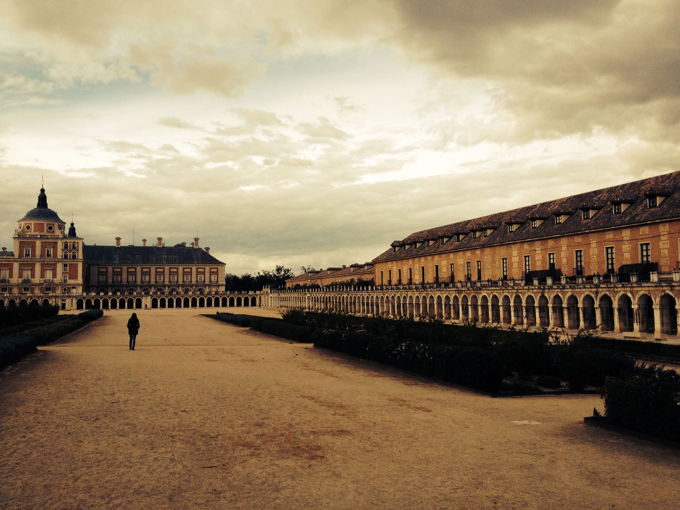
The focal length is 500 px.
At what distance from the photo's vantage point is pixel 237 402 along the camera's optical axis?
39.6 ft

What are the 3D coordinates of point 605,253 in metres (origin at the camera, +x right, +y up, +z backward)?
(22.17, 0.11, -41.75)

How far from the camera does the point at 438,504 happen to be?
6.25 m

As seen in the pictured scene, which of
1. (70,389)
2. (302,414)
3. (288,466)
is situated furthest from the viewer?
(70,389)

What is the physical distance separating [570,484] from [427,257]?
6186 cm

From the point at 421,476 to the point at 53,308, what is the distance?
57.9 metres

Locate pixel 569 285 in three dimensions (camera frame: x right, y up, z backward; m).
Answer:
(18.52, -2.44, -40.38)

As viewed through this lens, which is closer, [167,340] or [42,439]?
[42,439]

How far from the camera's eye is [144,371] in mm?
17172

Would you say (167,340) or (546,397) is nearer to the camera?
(546,397)

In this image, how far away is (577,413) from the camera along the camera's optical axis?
38.0 feet

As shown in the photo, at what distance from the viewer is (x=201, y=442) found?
8.70 m

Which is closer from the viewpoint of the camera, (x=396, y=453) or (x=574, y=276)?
(x=396, y=453)

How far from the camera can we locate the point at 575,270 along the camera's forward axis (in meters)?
44.8

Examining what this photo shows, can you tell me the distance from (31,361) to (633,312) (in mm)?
36134

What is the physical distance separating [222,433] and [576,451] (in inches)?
245

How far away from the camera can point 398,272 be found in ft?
249

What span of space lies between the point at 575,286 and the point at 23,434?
3920 centimetres

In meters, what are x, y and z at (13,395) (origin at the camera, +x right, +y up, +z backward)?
(-8.19, -3.53, -12.54)

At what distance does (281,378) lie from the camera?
52.2ft

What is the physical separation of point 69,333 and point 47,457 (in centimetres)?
3123

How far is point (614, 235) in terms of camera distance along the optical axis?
40906 millimetres

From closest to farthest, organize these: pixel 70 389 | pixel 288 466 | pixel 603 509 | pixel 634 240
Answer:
pixel 603 509 < pixel 288 466 < pixel 70 389 < pixel 634 240
